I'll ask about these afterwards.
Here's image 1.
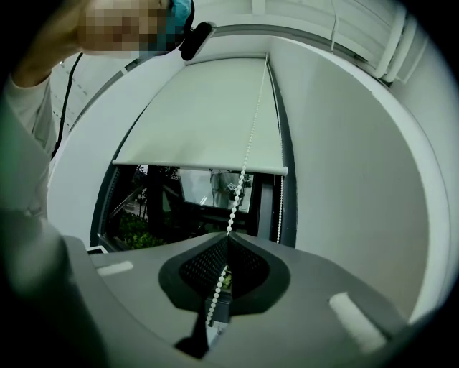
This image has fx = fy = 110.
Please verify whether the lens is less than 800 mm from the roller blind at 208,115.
Yes
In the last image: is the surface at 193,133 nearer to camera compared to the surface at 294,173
No
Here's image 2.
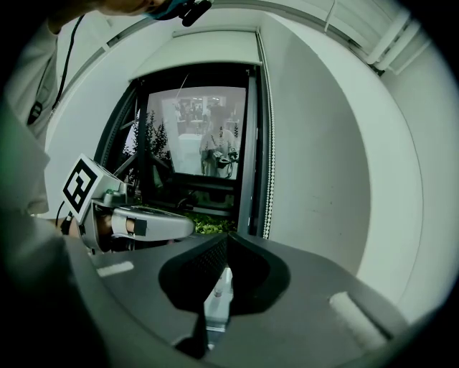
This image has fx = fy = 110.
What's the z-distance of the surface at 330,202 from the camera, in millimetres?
96 mm
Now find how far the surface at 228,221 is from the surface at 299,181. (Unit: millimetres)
699 mm
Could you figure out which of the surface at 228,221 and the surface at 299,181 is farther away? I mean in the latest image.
The surface at 228,221
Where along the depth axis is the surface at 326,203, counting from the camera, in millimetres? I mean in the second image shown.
101 mm
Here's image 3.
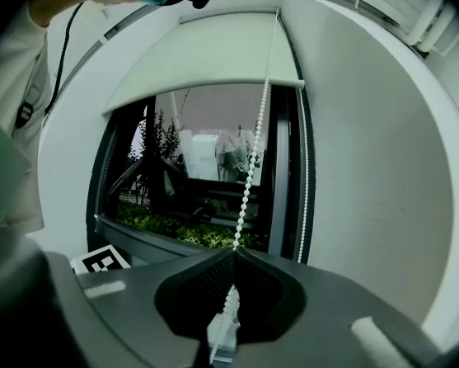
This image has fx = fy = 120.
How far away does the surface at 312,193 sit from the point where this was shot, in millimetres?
225 mm
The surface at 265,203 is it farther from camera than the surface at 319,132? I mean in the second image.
Yes
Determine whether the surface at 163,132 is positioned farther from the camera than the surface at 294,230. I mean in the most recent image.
Yes
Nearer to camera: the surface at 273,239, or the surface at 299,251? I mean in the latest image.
The surface at 299,251
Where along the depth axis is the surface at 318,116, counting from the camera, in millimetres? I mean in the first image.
150 mm
